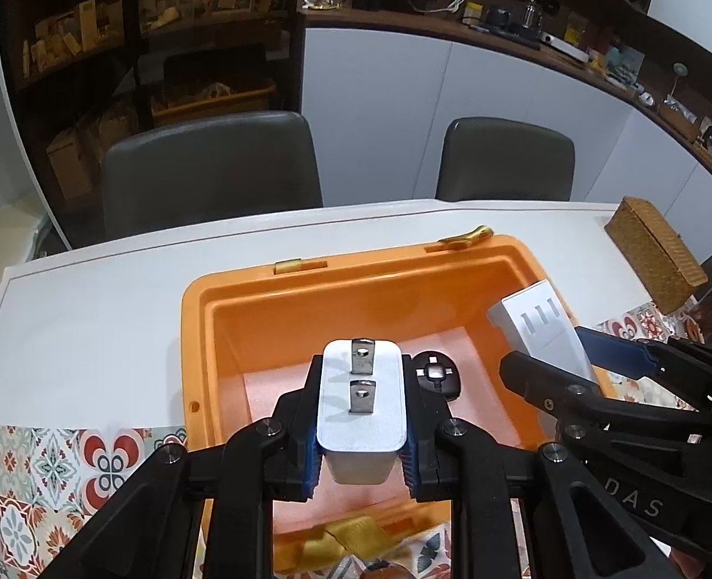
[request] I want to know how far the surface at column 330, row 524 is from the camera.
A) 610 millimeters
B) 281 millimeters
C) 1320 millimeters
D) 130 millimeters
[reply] D) 130 millimeters
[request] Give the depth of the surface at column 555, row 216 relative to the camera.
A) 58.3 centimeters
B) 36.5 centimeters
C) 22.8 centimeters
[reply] A) 58.3 centimeters
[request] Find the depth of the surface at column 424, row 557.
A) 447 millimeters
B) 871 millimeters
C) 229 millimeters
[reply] C) 229 millimeters
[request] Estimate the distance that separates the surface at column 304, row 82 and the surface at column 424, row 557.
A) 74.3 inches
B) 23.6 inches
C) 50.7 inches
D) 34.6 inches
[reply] D) 34.6 inches
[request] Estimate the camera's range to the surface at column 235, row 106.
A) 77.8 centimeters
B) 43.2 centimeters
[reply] A) 77.8 centimeters
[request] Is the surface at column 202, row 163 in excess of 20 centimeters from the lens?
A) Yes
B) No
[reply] A) Yes
